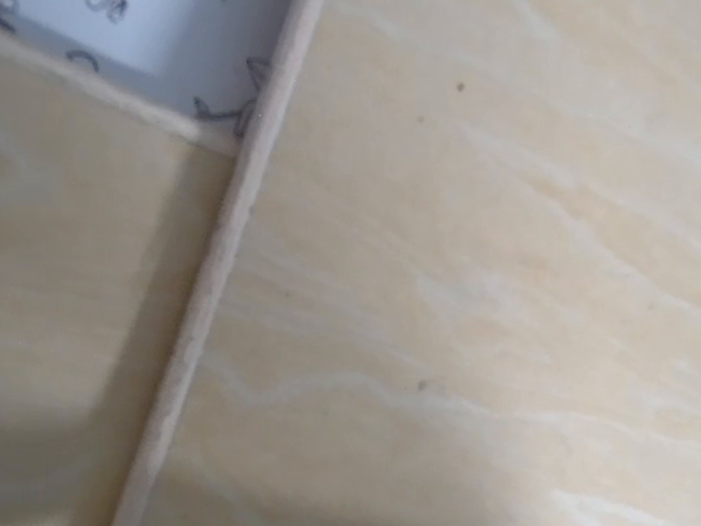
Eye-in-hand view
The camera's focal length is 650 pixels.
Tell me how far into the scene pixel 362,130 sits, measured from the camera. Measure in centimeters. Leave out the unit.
10.5
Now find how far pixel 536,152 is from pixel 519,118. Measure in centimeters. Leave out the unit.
0.6
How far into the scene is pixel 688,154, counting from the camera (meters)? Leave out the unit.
0.127
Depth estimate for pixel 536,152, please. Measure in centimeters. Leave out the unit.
11.5
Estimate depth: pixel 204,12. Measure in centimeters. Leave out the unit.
9.8
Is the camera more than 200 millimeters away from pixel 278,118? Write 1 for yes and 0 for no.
0
